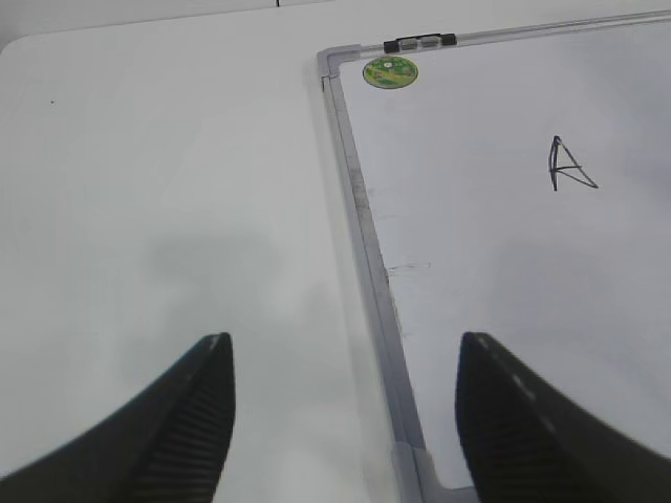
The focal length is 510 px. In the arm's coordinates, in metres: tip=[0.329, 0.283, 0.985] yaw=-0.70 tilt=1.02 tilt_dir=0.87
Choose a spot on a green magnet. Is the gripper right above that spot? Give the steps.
Green magnet: pixel (390, 71)
Going straight down, the gripper lands: below the picture
Offset right in the picture ~ 0.050 m
Offset up in the picture ~ 0.399 m
Picture right, in the arm's axes = (cos(yaw), sin(yaw)) = (cos(-0.70), sin(-0.70)) = (0.765, -0.644)
Picture up, in the arm's axes = (-sin(yaw), cos(yaw)) = (0.644, 0.765)
Move = offset right * picture right + offset up * picture up = 0.050 * (0.765, -0.644) + 0.399 * (0.644, 0.765) = (0.295, 0.273) m
Target = tip + move = (0.329, 0.283) + (0.295, 0.273) = (0.624, 0.556) m
Length of the move = sqrt(0.295**2 + 0.273**2) = 0.402 m
Lined up (within 0.02 m)? 0.402 >= 0.02, so no
